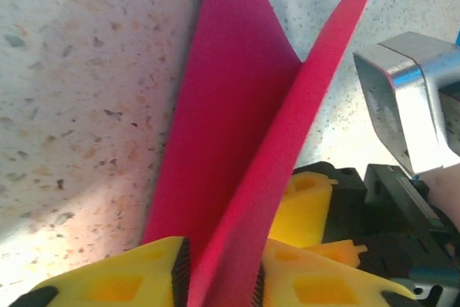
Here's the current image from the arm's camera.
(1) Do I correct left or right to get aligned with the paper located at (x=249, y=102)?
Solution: To center on the paper located at (x=249, y=102), the arm must translate right.
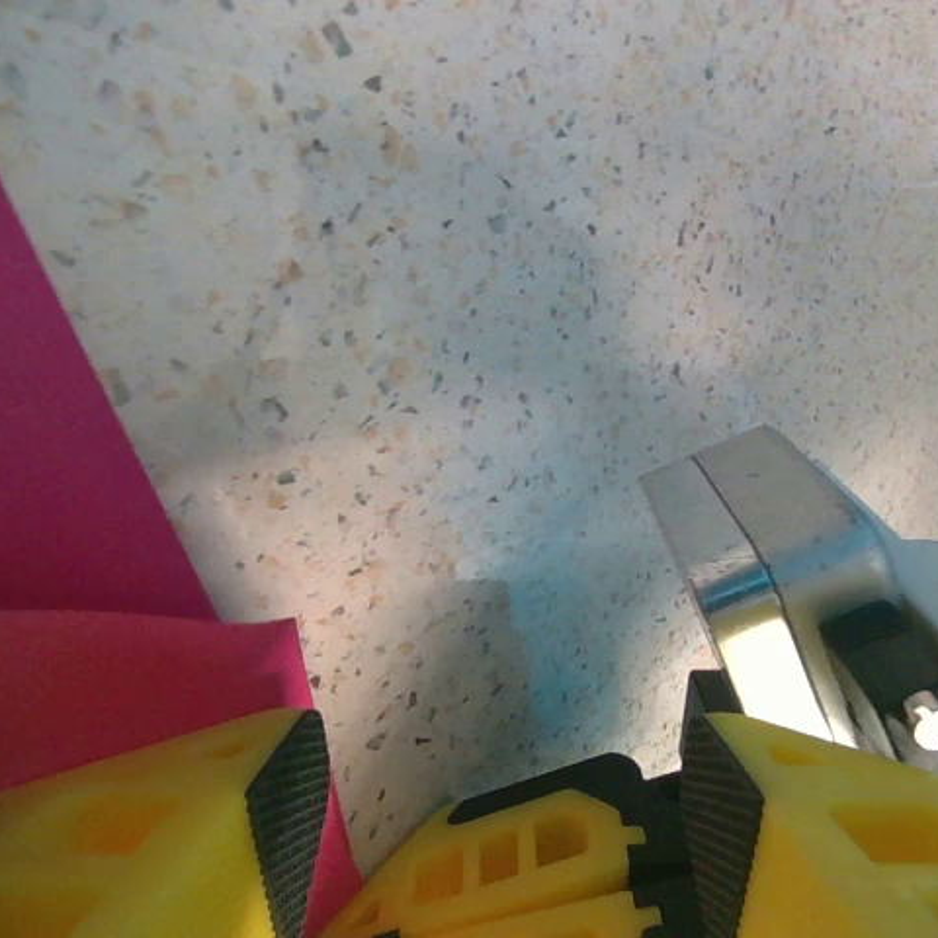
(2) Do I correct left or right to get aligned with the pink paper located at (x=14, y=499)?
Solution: To center on the pink paper located at (x=14, y=499), the arm must translate left.
